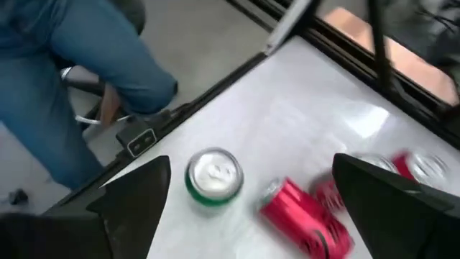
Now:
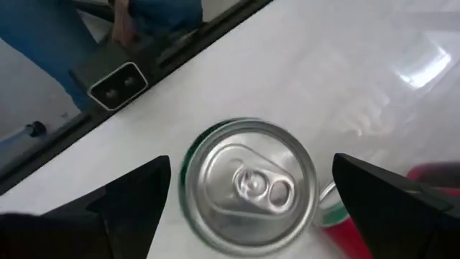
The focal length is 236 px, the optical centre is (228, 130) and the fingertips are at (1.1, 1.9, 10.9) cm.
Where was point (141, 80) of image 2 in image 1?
[153, 138]
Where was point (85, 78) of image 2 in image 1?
[125, 138]
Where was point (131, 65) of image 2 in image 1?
[150, 130]
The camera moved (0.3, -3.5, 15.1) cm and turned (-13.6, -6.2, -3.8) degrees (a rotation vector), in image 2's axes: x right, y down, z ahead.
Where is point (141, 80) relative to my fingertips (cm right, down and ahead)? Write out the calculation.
Match in image 1: (153, 138)
Lens distortion: small
Without the rotation = (153, 138) rotated by (13.6, 6.2, 3.8) degrees = (181, 78)
Parallax in x = 181 - 141 = 40 px
Pixels from centre = 181 - 228 = -47 px
Depth = (focal length * move right - pixels from centre * move ahead) / parallax = (236 * 0.3 - (-47) * 15.1) / 40 = (70.8 - (-709.7)) / 40 = 780.5 / 40 = 19.5 cm
Right of the camera = (x - centre x) * depth / focal length = (141 - 228) * 19.5 / 236 = -7.2 cm
Down from the camera = (y - centre y) * depth / focal length = (80 - 130) * 19.5 / 236 = -4.1 cm
Offset = (right, down, depth) - fingertips = (-7.2, -4.1, 19.5) - (1.1, 1.9, 10.9) = (-8.3, -6.0, 8.6) cm
Would the fingertips close on that exact spot? no
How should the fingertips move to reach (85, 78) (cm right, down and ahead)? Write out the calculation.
Match in image 1: (125, 138)
Lens distortion: small
Without the rotation = (125, 138) rotated by (13.6, 6.2, 3.8) degrees = (154, 76)
Parallax in x = 154 - 85 = 69 px
Pixels from centre = 154 - 228 = -74 px
Depth = (focal length * move right - pixels from centre * move ahead) / parallax = (236 * 0.3 - (-74) * 15.1) / 69 = (70.8 - (-1117.4)) / 69 = 1188.2 / 69 = 17.2 cm
Right of the camera = (x - centre x) * depth / focal length = (85 - 228) * 17.2 / 236 = -10.4 cm
Down from the camera = (y - centre y) * depth / focal length = (78 - 130) * 17.2 / 236 = -3.8 cm
Offset = (right, down, depth) - fingertips = (-10.4, -3.8, 17.2) - (1.1, 1.9, 10.9) = (-11.5, -5.7, 6.3) cm
Would the fingertips close on that exact spot? no
